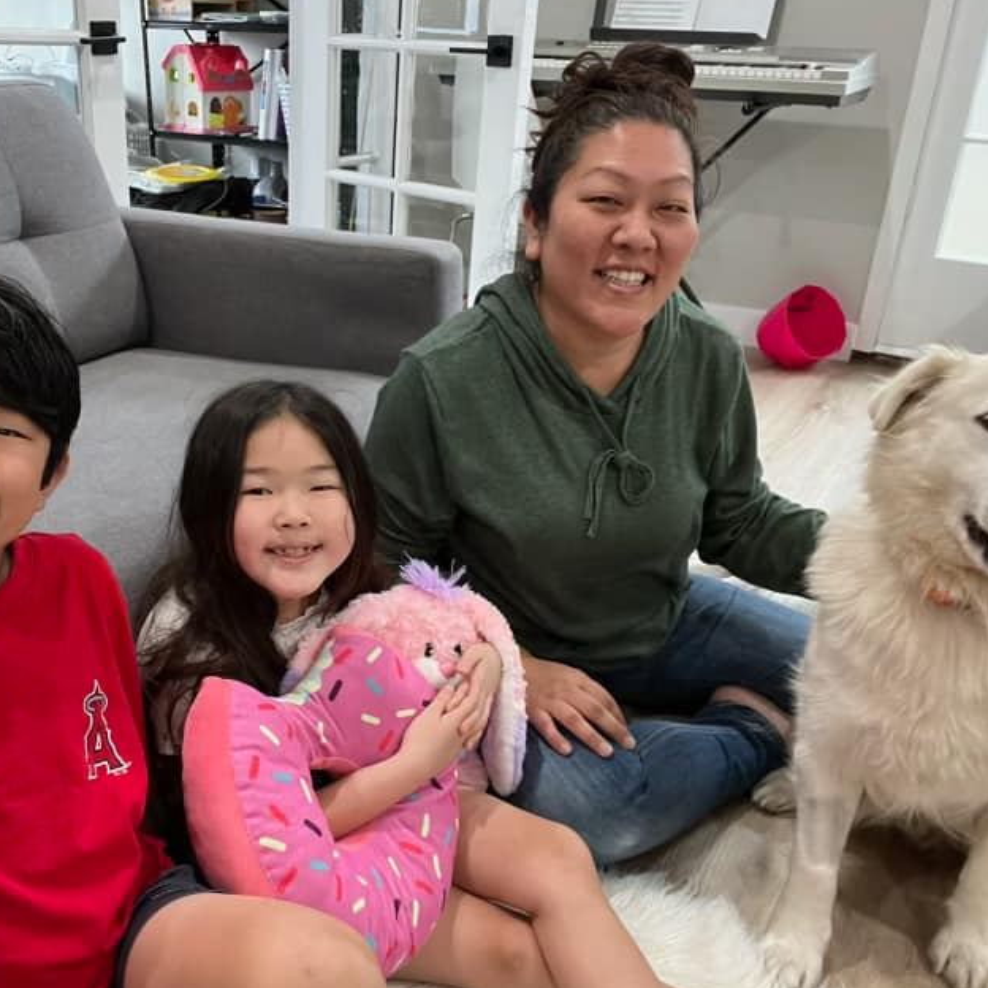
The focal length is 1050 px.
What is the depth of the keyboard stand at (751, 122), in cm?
351.4
